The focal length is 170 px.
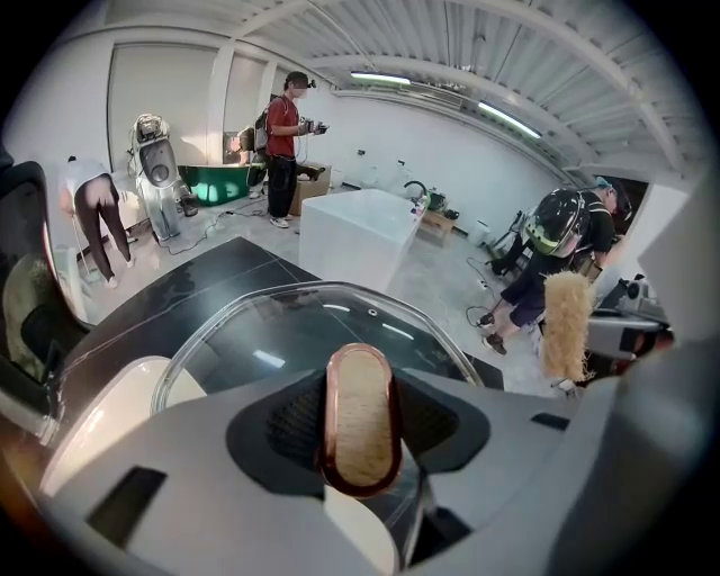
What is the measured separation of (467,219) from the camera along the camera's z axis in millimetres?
3427

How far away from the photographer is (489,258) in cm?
296.7

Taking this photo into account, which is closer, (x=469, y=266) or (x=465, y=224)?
(x=469, y=266)

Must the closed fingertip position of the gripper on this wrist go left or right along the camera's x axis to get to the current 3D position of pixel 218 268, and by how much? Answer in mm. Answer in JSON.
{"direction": "left", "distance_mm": 214}

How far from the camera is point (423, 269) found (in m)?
1.902

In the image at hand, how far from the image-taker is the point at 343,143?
3.553 meters

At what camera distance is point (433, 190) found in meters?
3.170

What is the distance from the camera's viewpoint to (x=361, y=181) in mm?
3814

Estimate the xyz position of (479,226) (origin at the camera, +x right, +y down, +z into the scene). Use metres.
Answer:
(2.636, -1.263, 3.133)

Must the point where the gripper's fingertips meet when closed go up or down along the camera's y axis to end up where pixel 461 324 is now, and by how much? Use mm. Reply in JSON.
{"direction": "down", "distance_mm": 309}

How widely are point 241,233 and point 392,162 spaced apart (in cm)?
363.6

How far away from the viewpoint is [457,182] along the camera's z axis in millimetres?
3122

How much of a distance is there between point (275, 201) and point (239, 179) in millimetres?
1042

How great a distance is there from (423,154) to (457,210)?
149.5cm

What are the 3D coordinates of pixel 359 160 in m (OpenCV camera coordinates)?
(0.011, -3.119, 3.689)

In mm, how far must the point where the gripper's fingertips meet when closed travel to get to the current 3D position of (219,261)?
262

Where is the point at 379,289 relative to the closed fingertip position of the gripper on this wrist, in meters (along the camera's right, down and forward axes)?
(0.127, -0.019, 0.985)

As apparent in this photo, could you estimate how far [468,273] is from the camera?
2156mm

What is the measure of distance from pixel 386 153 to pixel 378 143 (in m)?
0.319

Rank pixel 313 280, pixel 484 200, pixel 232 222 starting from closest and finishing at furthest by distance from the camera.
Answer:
pixel 313 280, pixel 232 222, pixel 484 200

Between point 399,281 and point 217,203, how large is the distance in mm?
2689

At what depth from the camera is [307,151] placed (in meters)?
3.447

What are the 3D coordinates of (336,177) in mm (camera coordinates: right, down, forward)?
(-560, -2728, 3860)

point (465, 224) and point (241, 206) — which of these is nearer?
point (241, 206)

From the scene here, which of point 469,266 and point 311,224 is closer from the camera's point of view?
point 311,224

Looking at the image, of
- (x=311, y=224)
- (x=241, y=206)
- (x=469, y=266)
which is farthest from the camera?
(x=469, y=266)

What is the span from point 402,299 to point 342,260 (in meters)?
0.644
